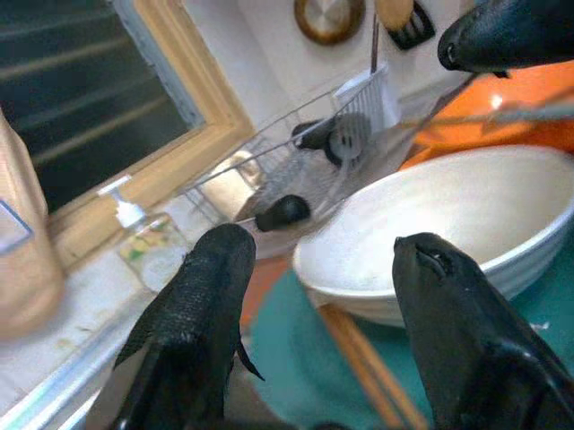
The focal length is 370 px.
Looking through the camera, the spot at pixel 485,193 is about 10.0 in away.
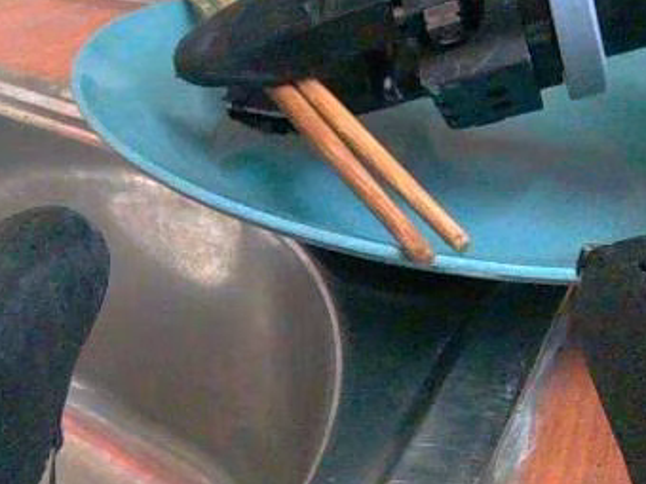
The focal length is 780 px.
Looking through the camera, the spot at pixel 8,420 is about 2.8 in away.
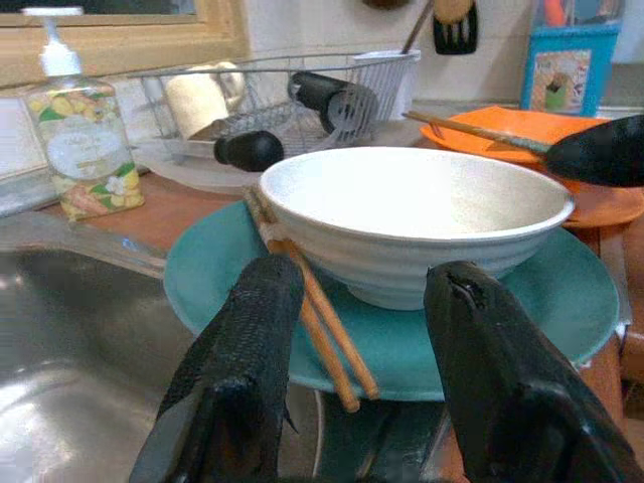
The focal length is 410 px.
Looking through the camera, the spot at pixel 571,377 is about 2.4 in away.
